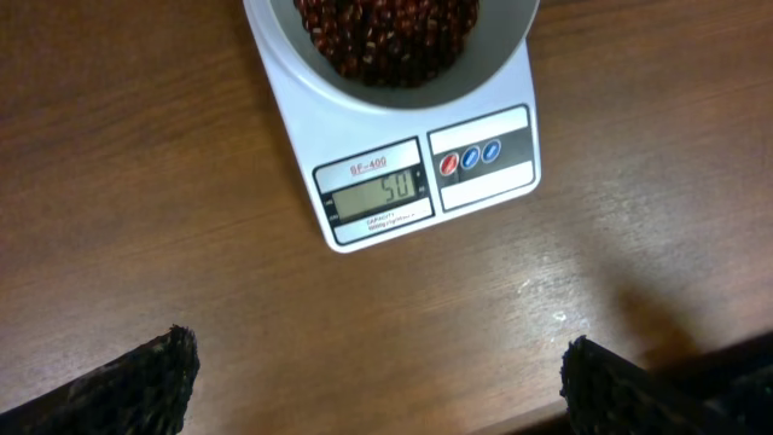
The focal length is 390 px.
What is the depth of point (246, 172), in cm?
25.1
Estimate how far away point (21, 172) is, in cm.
23.0
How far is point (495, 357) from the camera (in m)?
0.321
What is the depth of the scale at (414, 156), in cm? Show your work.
Actual size: about 15.8 cm
Edges: (286, 126), (537, 122)
Size in the image = sqrt((537 - 286)^2 + (126 - 122)^2) = 251 px
Depth = focal length * actual size / size in the image = 390 * 15.8 / 251 = 24.5 cm
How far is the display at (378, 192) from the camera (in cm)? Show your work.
Actual size: about 5.0 cm
Edges: (336, 206), (412, 182)
Size in the image = sqrt((412 - 336)^2 + (206 - 182)^2) = 80 px
Depth = focal length * actual size / size in the image = 390 * 5.0 / 80 = 24.4 cm
